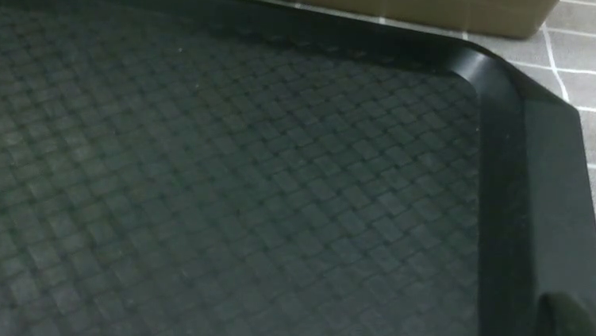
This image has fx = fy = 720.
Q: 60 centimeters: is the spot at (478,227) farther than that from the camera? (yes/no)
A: no
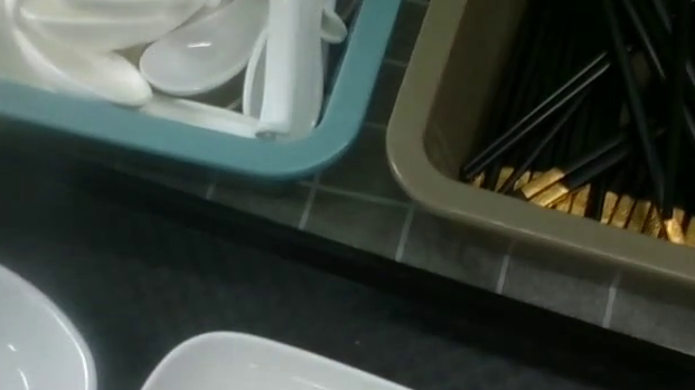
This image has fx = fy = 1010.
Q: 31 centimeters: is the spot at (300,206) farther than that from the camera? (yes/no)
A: yes
